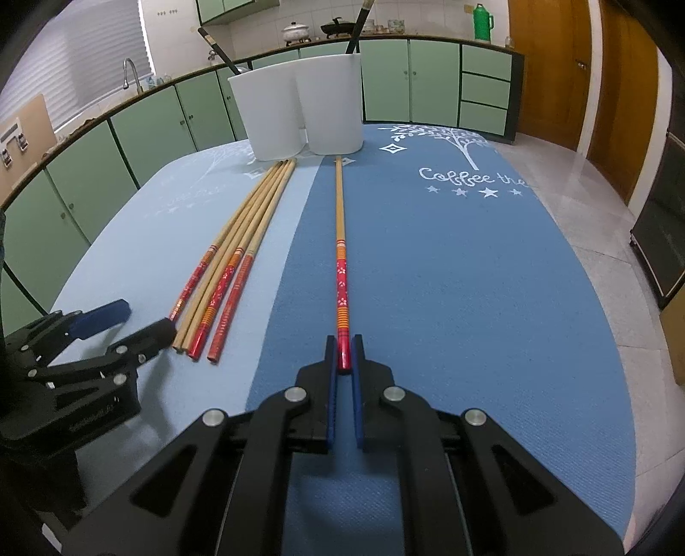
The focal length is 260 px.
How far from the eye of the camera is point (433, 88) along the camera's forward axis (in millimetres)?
1437

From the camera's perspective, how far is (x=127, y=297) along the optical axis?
17.4 centimetres

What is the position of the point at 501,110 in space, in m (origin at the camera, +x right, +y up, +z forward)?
(1.153, 1.232, 1.355)

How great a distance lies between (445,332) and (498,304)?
40mm

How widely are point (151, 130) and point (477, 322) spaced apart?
1.708 meters

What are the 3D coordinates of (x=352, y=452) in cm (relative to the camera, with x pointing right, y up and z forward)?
(0.4, -7.5, 9.6)

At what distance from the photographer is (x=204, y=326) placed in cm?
14.2

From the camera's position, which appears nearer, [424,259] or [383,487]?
[383,487]

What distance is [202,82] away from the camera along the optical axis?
1.214 meters

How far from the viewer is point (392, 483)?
3.31 inches

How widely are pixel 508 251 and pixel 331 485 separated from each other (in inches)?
7.07

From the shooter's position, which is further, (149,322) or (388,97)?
(388,97)

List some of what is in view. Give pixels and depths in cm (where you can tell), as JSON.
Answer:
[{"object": "single chopstick", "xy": [341, 248], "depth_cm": 17.4}, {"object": "green flask", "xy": [482, 21]}, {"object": "blue mat", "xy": [471, 278], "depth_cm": 14.9}]

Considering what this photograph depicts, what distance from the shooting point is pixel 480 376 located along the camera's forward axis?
0.110 metres

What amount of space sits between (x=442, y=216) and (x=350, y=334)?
12.1cm

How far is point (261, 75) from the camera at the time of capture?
20.9 centimetres

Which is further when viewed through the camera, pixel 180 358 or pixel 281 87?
pixel 281 87

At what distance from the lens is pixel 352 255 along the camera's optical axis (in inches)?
6.81
